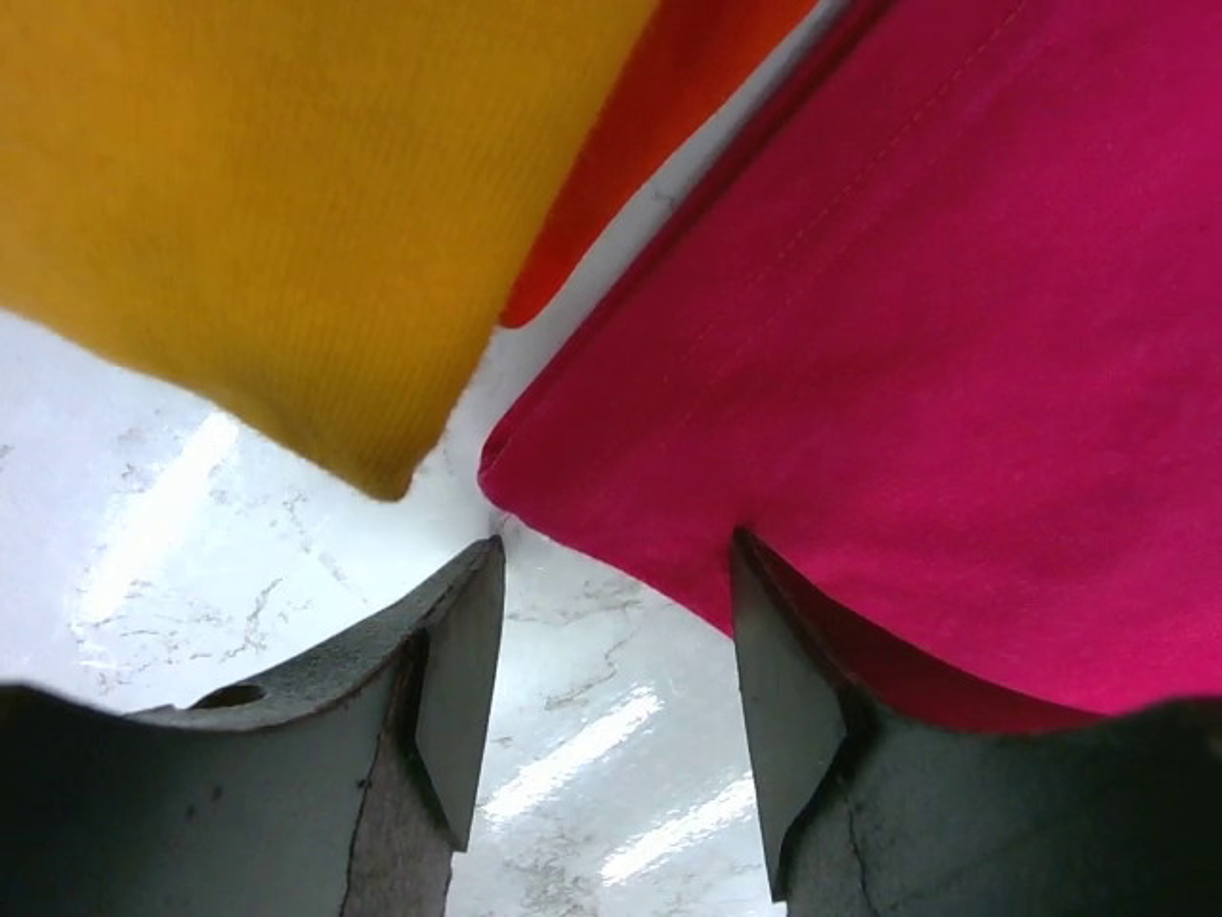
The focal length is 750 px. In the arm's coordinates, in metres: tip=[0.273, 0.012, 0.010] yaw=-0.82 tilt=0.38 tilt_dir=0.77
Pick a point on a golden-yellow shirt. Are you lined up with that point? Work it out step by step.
Golden-yellow shirt: at (268, 193)
Where the gripper would land: (613, 554)
Error right in the picture ≈ -0.017 m
Error up in the picture ≈ 0.081 m
Picture right, in the arm's axes = (cos(yaw), sin(yaw)) = (cos(-0.82), sin(-0.82)) = (0.682, -0.731)
Picture up, in the arm's axes = (-sin(yaw), cos(yaw)) = (0.731, 0.682)
Move = error right · picture right + error up · picture up = -0.017 · (0.682, -0.731) + 0.081 · (0.731, 0.682) = (0.048, 0.068) m
Goal = tip + move = (0.273, 0.012) + (0.048, 0.068) = (0.321, 0.080) m
Distance to move = √(0.048² + 0.068²) = 0.083 m
Lined up (within 0.02 m)? 0.083 ≥ 0.02, so no
